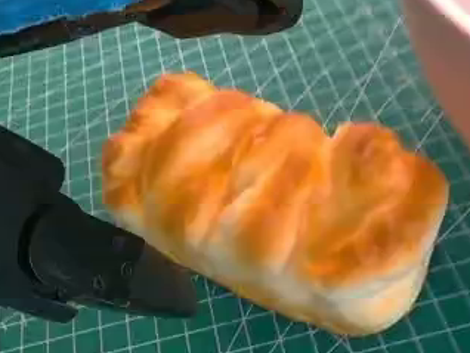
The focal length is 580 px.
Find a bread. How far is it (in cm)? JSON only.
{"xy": [314, 223], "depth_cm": 15.5}
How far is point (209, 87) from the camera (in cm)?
19.0
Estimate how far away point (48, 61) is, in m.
0.299
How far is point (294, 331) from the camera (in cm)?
18.1
